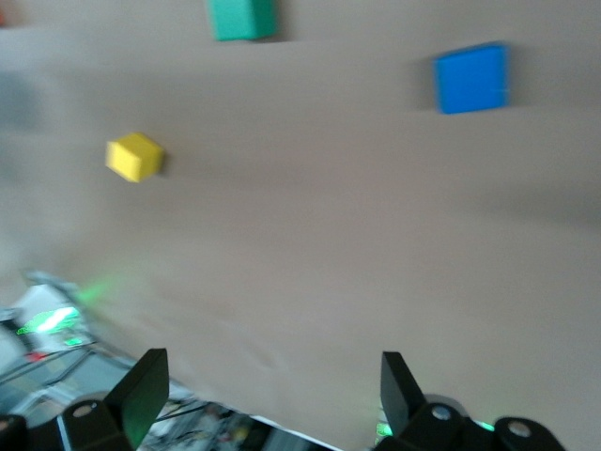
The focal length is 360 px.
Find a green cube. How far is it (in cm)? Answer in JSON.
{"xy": [238, 19], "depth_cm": 35.4}
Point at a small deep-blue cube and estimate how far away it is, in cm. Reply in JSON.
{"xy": [470, 77], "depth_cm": 30.4}
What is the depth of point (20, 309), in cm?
92.9
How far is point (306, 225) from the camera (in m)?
0.517
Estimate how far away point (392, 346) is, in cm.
56.9
